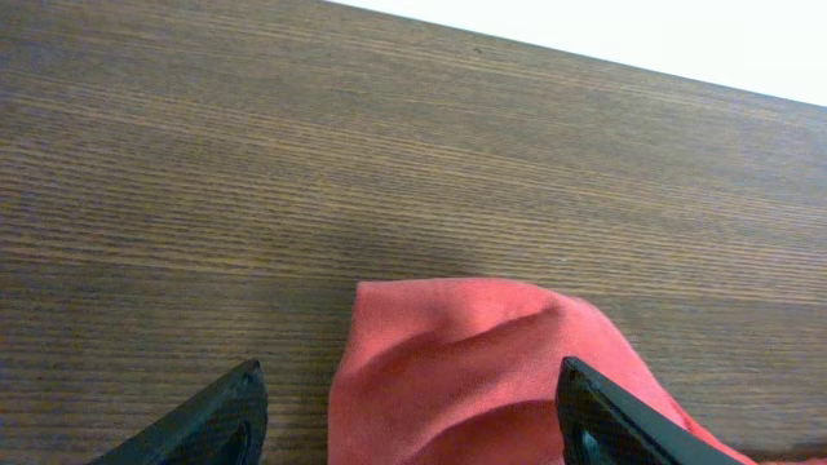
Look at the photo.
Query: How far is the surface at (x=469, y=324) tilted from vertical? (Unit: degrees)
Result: approximately 70 degrees
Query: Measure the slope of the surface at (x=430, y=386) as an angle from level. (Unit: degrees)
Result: approximately 13 degrees
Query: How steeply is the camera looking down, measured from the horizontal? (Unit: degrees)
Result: approximately 62 degrees
